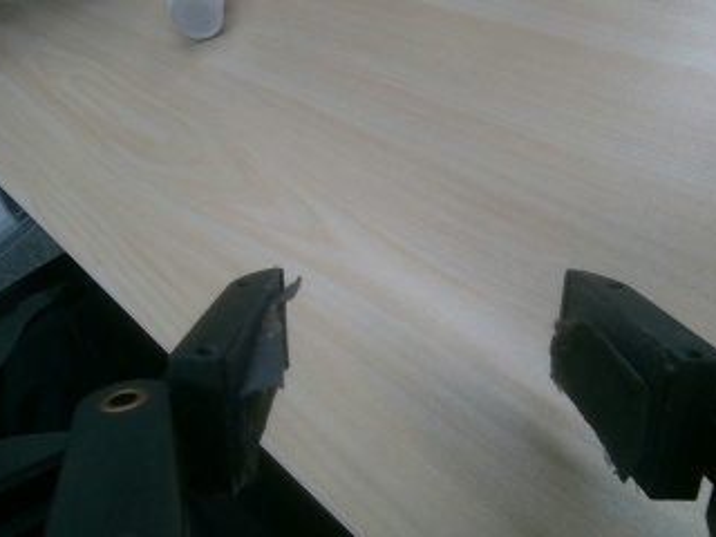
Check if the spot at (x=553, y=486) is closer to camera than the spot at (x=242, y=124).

yes

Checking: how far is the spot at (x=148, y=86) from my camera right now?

25cm

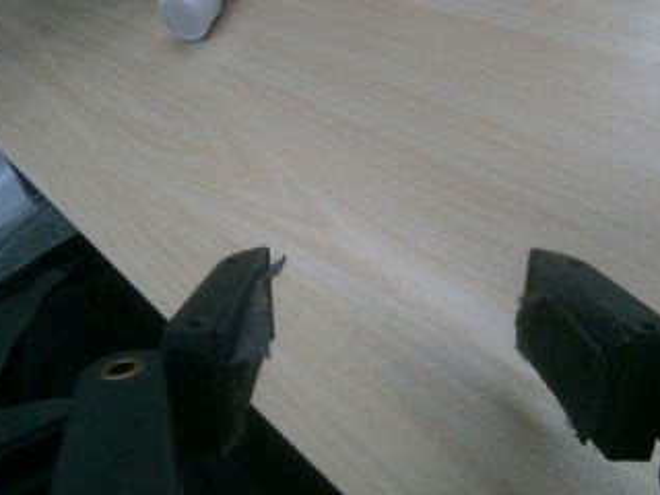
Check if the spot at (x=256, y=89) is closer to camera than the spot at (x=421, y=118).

no

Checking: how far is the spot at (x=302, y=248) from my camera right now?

16cm

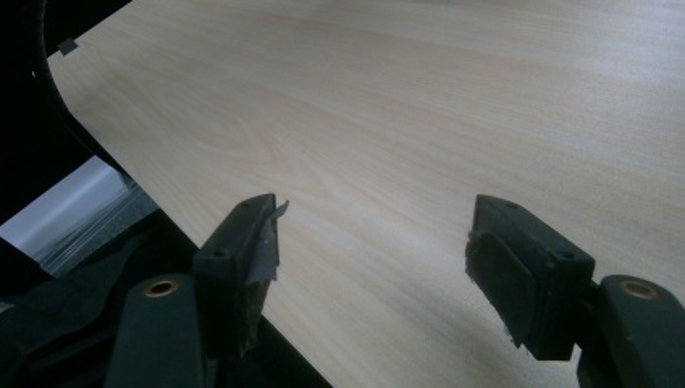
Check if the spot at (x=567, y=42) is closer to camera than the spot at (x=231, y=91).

yes

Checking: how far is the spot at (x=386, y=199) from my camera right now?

17cm

